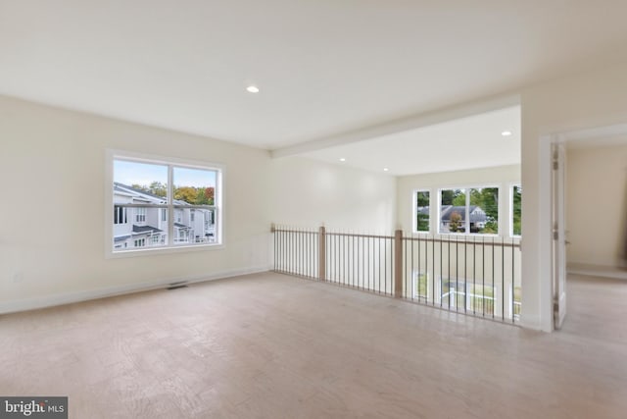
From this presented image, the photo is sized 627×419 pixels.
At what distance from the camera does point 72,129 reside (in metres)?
4.03

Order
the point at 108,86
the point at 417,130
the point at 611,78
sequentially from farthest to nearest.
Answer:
the point at 417,130 > the point at 108,86 > the point at 611,78

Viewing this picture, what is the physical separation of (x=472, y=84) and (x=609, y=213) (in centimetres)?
516

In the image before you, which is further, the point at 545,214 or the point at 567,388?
the point at 545,214

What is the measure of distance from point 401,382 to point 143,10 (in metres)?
3.29

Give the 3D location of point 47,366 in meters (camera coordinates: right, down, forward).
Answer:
(-2.18, 1.28, 2.36)

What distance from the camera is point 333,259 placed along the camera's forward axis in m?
7.75

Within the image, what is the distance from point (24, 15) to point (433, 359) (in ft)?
13.7

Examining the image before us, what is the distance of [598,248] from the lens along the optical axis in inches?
233

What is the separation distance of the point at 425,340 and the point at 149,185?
4.63 meters

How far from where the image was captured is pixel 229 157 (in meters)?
5.73

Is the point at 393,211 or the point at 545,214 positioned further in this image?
the point at 393,211

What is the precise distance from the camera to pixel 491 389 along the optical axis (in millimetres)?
2074

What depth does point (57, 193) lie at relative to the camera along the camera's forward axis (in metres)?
3.91

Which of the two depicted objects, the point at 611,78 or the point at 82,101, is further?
the point at 82,101

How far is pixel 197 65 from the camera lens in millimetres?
2816

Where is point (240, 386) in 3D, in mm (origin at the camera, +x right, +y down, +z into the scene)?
(-537, 1297, 2121)

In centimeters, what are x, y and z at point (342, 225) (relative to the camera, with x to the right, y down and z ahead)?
(83, 45, 826)

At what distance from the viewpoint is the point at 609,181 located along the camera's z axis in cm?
579

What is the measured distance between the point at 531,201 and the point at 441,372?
2139mm

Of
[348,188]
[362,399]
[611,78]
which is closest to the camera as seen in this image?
[362,399]

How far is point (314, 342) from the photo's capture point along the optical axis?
2.83 m

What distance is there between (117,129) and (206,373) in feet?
12.9
